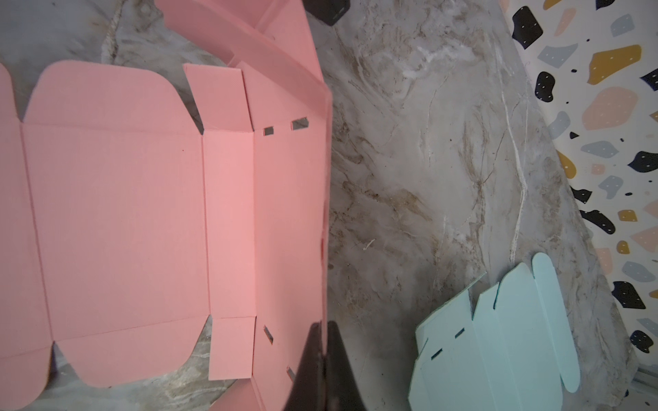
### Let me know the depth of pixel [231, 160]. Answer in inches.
7.6 in

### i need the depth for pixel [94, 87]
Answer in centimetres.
16.7 cm

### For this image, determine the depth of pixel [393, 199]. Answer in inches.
10.7 in

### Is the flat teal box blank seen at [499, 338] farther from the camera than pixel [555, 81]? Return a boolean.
false

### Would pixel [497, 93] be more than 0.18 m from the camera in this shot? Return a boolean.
true

